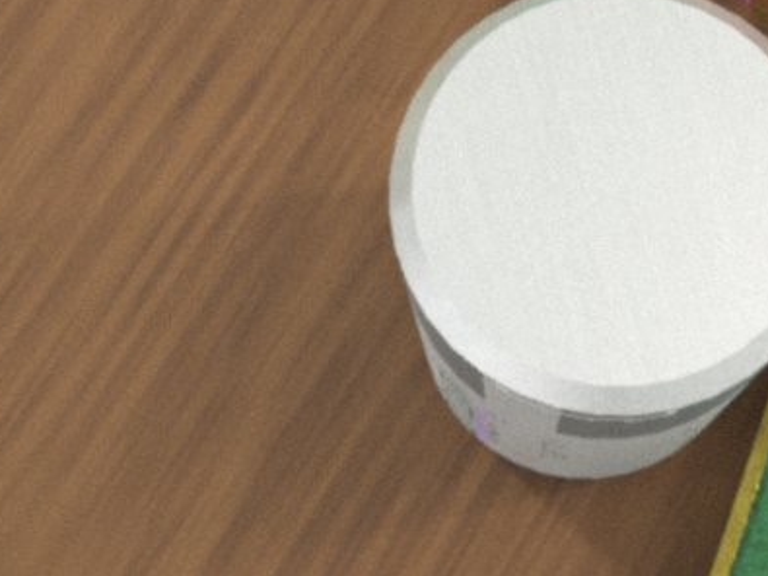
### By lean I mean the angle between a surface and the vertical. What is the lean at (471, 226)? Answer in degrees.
Approximately 90 deg

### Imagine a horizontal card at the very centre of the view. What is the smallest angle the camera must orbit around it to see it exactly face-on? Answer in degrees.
Approximately 14 deg

